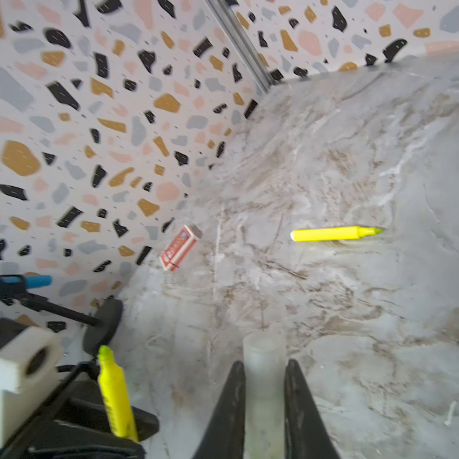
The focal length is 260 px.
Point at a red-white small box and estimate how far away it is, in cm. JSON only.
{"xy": [183, 243], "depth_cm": 53.6}
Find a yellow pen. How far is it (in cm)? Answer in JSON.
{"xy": [348, 231], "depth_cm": 31.9}
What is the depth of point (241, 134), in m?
0.67
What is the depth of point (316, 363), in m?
0.28
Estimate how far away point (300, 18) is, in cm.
53.9
